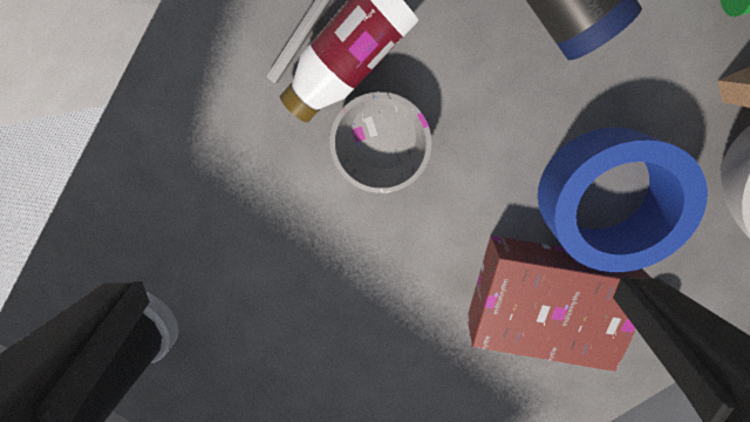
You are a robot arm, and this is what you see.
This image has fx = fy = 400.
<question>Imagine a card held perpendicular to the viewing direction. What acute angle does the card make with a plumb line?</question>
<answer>67 deg</answer>
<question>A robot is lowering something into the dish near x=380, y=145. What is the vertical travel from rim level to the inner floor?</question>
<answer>3.0 cm</answer>
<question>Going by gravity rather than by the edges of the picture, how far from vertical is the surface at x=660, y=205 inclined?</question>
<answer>0 deg</answer>
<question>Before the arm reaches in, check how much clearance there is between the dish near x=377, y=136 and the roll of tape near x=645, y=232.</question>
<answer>10.1 cm</answer>
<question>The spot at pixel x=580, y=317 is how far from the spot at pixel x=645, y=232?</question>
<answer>8.8 cm</answer>
